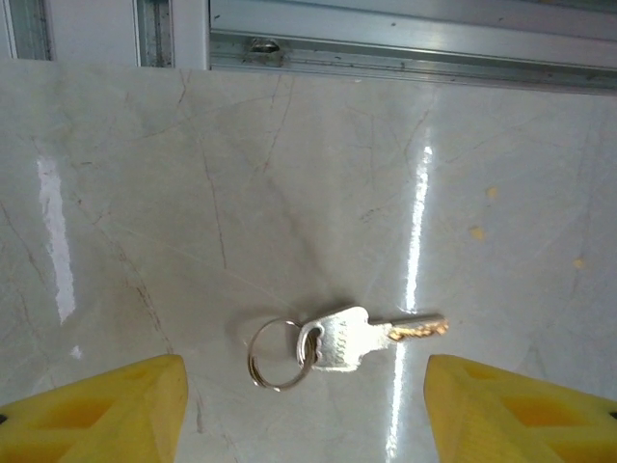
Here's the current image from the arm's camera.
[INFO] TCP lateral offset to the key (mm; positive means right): +12
